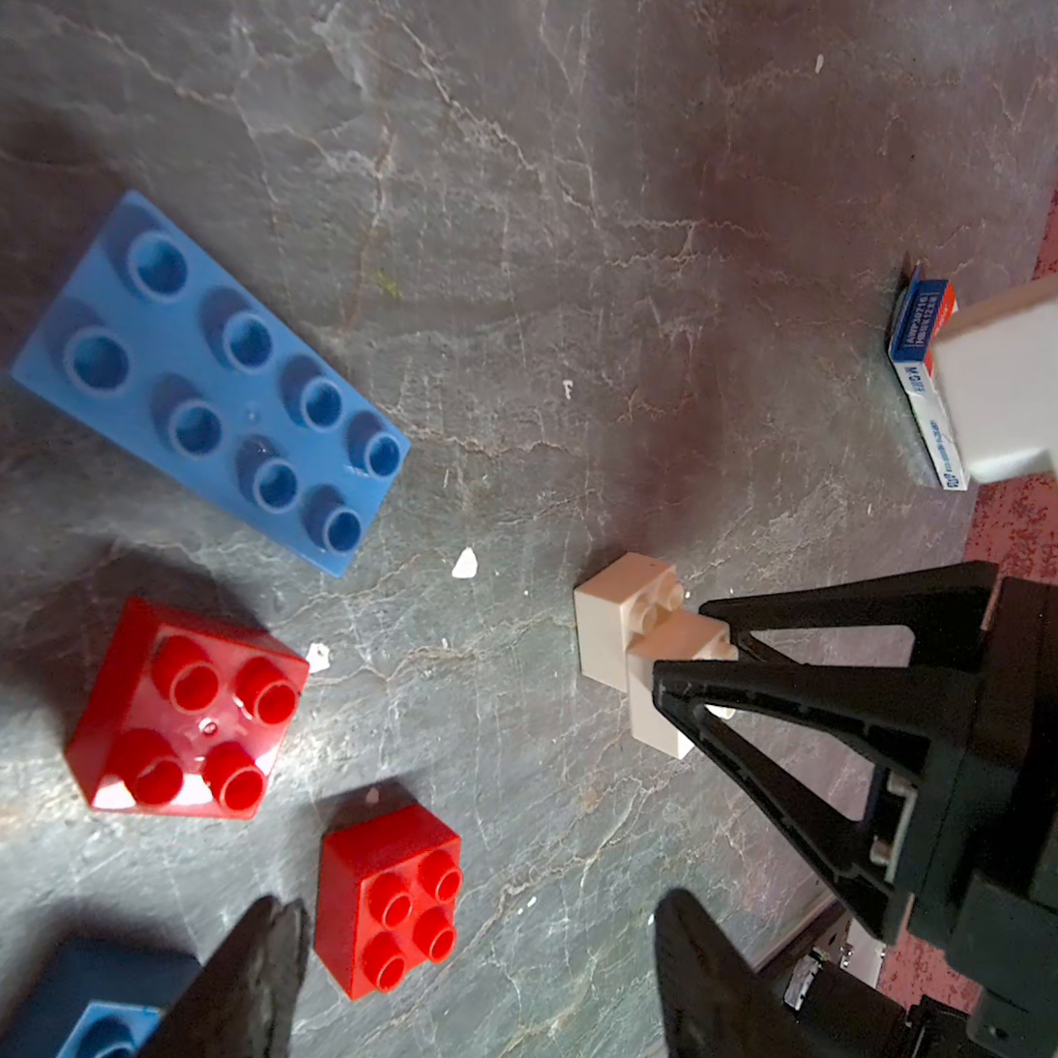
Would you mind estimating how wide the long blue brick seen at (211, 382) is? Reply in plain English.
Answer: In reality, the long blue brick seen at (211, 382) is 30 millimetres wide.
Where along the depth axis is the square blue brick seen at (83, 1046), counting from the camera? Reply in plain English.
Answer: The square blue brick seen at (83, 1046) has a depth from the camera of 115 millimetres.
